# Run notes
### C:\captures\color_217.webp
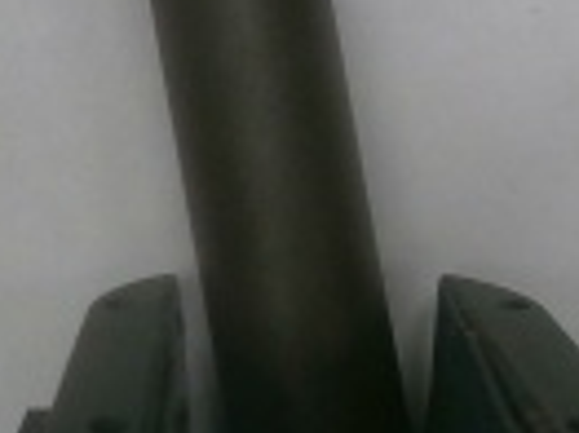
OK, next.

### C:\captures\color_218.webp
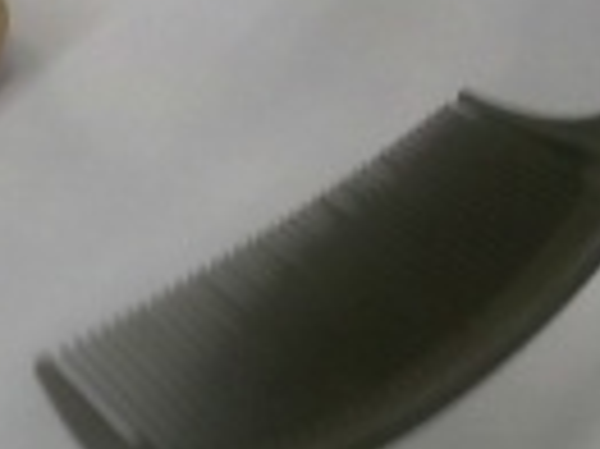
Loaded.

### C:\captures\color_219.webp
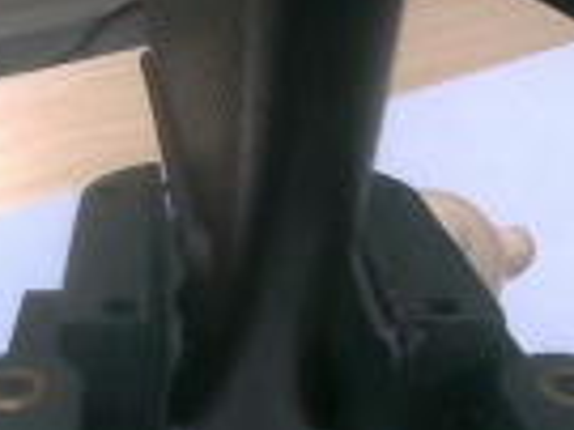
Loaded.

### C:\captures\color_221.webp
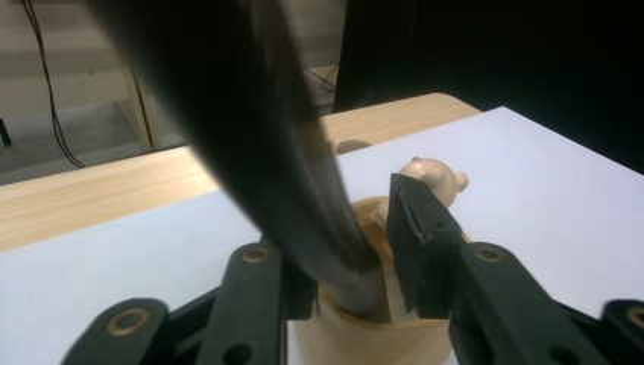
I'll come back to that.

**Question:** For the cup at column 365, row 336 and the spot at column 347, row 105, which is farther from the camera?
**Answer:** spot at column 347, row 105

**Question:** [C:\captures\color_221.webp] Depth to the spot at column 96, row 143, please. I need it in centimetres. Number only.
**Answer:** 132.6

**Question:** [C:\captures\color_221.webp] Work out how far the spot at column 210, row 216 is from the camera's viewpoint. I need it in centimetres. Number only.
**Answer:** 24.0

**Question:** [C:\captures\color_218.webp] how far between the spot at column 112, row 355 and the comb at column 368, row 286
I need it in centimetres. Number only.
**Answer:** 4.8

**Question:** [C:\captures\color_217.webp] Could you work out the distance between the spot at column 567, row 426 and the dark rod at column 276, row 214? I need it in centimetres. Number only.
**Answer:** 2.9

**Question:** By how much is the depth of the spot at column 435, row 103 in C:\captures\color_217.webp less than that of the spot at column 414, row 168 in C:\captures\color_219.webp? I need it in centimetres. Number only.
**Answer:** 23.8

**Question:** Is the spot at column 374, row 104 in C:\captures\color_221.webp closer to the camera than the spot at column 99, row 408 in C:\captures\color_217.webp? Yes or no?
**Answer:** No

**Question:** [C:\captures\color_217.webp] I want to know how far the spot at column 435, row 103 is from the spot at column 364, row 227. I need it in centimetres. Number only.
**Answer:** 3.2

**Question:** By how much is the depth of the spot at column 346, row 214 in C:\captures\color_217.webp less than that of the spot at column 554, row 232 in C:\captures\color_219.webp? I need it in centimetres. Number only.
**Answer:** 25.3

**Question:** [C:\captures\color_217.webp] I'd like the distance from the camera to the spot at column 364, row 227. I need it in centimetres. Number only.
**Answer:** 8.6

